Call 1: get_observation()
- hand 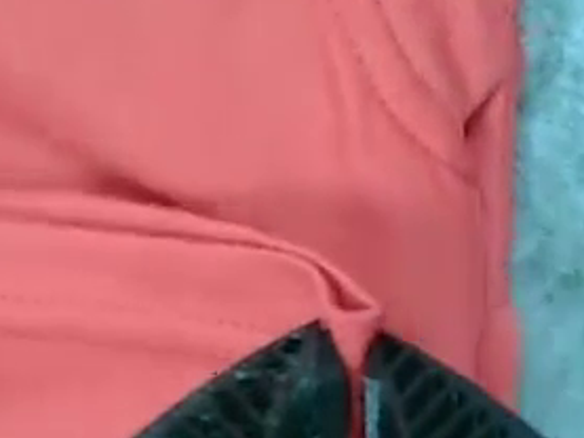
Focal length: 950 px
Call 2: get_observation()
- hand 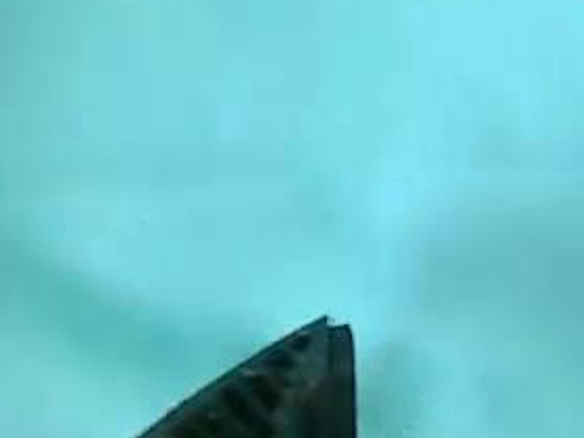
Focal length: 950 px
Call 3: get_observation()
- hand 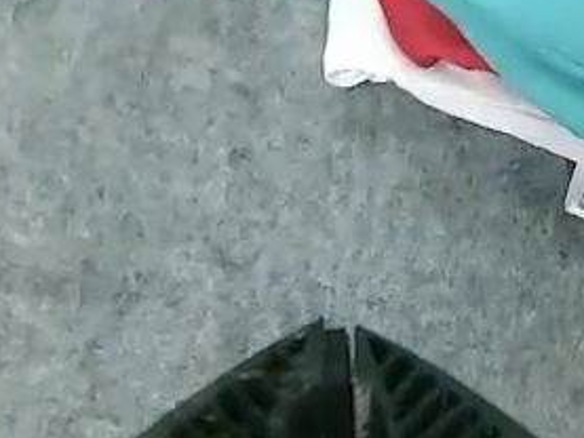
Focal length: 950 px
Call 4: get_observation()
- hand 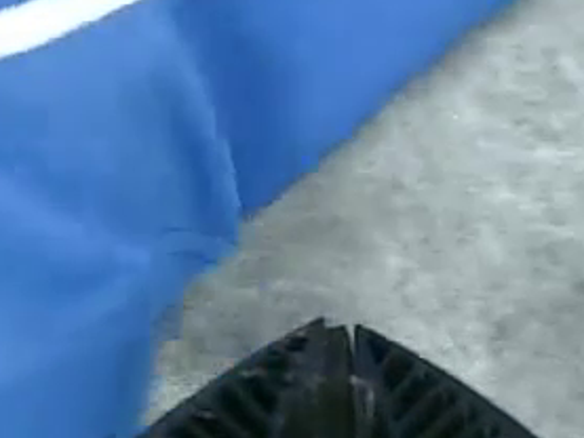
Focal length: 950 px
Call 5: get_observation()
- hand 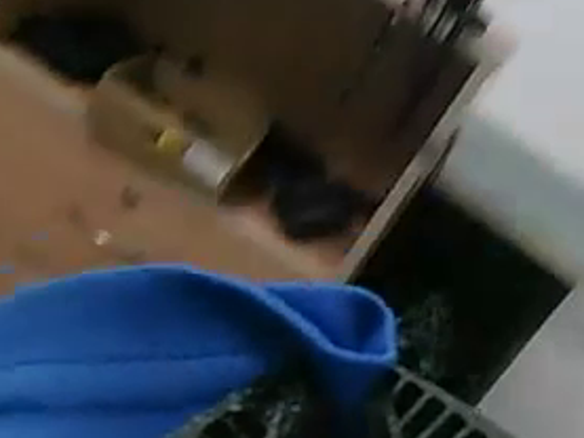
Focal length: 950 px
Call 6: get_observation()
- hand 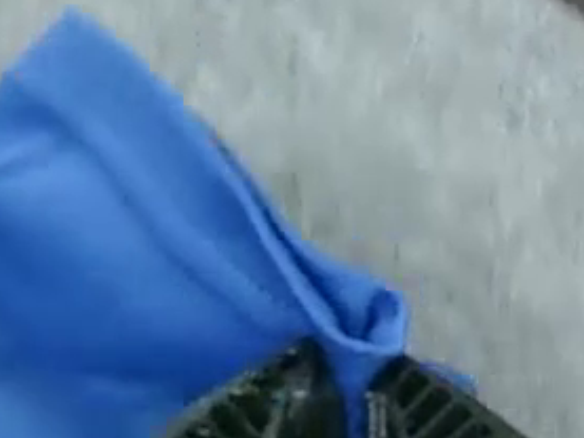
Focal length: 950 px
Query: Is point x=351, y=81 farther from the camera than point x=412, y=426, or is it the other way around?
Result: Point x=351, y=81.
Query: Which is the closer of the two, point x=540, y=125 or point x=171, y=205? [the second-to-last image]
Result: Point x=171, y=205.
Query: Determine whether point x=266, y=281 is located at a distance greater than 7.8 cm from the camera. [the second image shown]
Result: Yes.
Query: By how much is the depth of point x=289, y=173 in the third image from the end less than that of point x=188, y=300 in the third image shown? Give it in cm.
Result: 6.7 cm.
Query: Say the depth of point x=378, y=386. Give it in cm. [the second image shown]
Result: 16.0 cm.
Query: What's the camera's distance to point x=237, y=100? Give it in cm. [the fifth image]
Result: 115.2 cm.
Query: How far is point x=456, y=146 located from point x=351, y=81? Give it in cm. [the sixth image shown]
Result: 3.4 cm.
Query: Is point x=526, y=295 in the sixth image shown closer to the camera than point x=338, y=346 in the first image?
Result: No.
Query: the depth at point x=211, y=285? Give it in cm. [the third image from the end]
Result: 19.6 cm.
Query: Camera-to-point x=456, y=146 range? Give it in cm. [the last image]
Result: 26.3 cm.
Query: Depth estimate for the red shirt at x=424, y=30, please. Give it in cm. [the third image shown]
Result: 22.1 cm.
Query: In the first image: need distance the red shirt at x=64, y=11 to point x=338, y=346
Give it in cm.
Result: 6.7 cm.
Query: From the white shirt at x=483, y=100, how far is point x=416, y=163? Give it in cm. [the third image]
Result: 3.1 cm.
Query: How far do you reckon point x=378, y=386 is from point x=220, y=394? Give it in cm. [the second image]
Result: 5.1 cm.
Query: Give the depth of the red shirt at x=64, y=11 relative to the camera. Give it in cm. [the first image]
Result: 15.4 cm.
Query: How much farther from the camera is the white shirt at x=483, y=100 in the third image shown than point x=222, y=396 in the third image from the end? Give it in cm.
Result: 12.1 cm.
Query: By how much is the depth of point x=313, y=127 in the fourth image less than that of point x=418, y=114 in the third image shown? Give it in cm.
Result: 8.8 cm.
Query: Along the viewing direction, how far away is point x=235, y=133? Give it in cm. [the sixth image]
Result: 25.5 cm.
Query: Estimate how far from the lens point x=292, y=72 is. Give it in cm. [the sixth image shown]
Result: 26.4 cm.
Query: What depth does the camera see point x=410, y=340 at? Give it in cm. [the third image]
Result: 25.7 cm.
